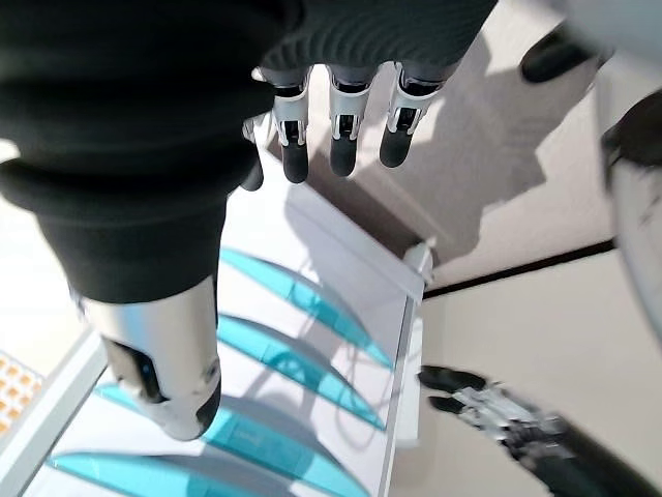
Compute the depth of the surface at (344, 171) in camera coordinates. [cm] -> Approximately 18.0 cm.
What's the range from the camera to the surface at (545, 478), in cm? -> Approximately 19.2 cm.
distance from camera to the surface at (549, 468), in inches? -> Approximately 7.5 in.
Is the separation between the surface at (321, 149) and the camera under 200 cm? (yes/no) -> Yes.
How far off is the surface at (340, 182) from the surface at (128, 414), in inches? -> Approximately 27.6 in.
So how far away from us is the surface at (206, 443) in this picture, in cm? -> Approximately 44.8 cm.
